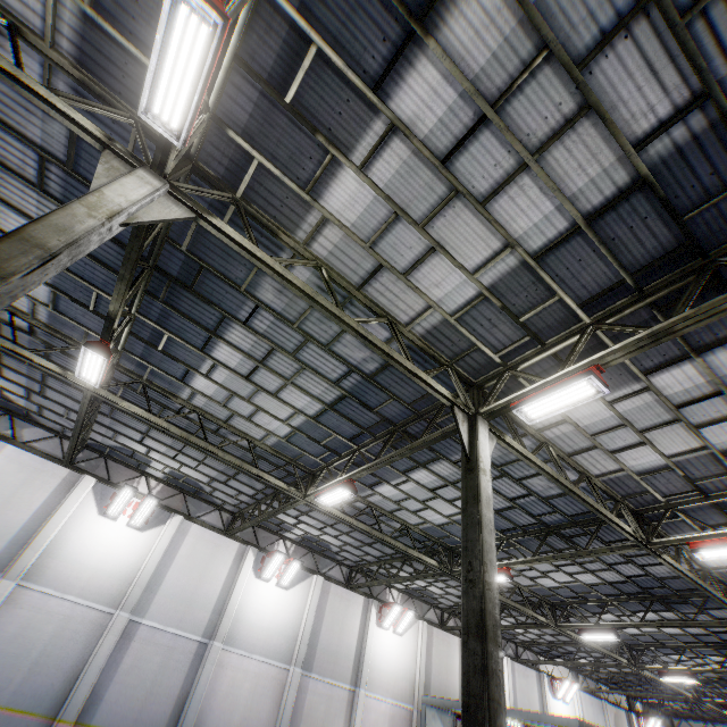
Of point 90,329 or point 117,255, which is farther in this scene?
point 90,329

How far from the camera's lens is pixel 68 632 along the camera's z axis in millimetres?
13148

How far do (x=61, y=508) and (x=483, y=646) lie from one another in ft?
54.6

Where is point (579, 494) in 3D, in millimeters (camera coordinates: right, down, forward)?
(5716, 3466, 9602)

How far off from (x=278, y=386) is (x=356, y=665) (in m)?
17.0

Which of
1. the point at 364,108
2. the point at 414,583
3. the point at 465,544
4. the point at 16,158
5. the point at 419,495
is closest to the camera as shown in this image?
the point at 364,108

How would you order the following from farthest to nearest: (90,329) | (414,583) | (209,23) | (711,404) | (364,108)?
1. (414,583)
2. (90,329)
3. (711,404)
4. (364,108)
5. (209,23)

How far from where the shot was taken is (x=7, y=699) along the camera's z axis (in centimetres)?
1165

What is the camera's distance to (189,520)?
56.3 feet

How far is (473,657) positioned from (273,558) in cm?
1495

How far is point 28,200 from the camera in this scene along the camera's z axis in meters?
7.75

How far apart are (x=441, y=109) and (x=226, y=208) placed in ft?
13.8

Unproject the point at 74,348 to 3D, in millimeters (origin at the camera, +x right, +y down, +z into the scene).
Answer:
(-8581, -455, 10789)

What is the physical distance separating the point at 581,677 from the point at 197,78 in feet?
138

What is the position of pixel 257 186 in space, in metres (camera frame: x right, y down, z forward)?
(-1.93, -3.21, 6.61)

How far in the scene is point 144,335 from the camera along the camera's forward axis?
10.1m

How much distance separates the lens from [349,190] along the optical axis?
6.35m

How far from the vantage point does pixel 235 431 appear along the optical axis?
1263 centimetres

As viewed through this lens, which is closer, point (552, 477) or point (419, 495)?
point (552, 477)

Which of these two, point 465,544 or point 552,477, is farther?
point 552,477

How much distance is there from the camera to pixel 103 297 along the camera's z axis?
9.38 m

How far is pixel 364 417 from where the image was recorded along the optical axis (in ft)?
35.7

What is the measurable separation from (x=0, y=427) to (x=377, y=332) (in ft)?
54.4
